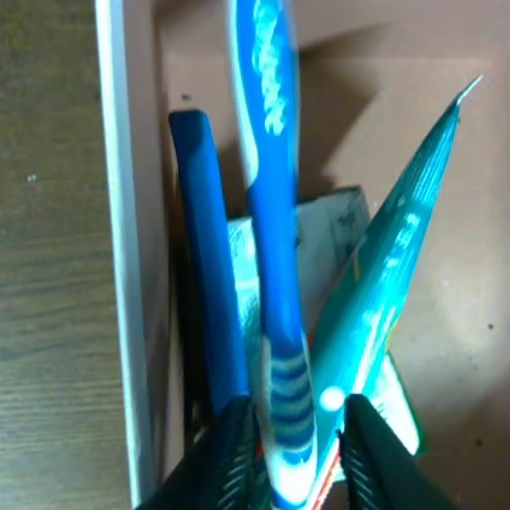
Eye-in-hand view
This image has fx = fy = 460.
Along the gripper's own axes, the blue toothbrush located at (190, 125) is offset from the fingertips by 1.1 in left, 2.0 in up and 2.1 in forward.
